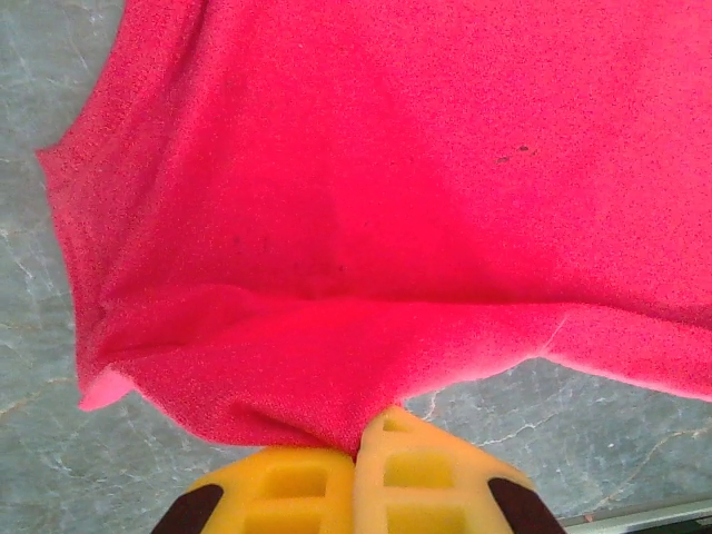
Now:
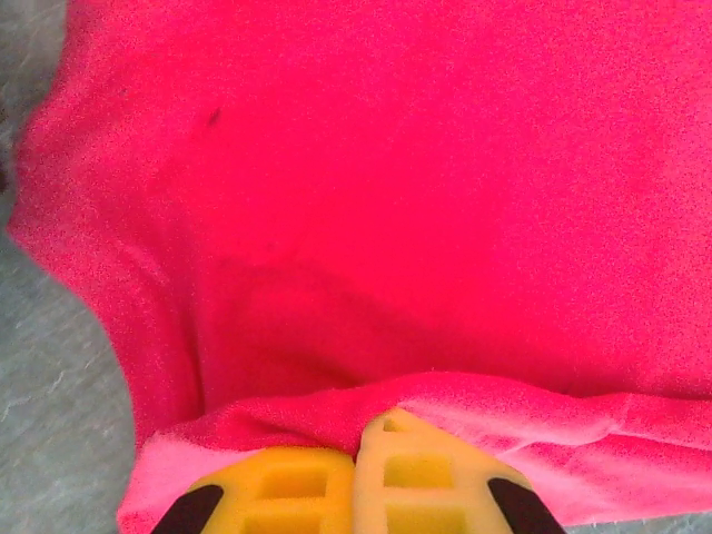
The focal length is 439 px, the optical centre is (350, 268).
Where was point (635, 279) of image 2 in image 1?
[620, 57]
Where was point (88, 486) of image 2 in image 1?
[57, 80]
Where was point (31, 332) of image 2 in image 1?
out of view
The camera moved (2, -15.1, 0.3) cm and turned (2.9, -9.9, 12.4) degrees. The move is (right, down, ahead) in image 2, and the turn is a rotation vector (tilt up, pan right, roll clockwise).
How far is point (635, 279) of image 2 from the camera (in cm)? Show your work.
Match in image 1: (620, 57)
Lens distortion: small
Without the rotation = (620, 57) rotated by (-2.9, 9.9, -12.4) degrees = (670, -6)
Disparity in y = -6 - 279 = -285 px
Pixels from centre = -6 - 268 = -274 px
Depth = (focal length * move down - pixels from centre * move ahead) / disparity = (439 * (-15.1) - (-274) * 0.3) / (-285) = (-6628.9 - (-82.2)) / (-285) = -6546.7 / (-285) = 23.0 cm
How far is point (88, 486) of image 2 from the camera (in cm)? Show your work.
Match in image 1: (57, 80)
Lens distortion: small
Without the rotation = (57, 80) rotated by (-2.9, 9.9, -12.4) degrees = (133, 174)
Disparity in y = 174 - 486 = -312 px
Pixels from centre = 174 - 268 = -94 px
Depth = (focal length * move down - pixels from centre * move ahead) / disparity = (439 * (-15.1) - (-94) * 0.3) / (-312) = (-6628.9 - (-28.2)) / (-312) = -6600.7 / (-312) = 21.2 cm
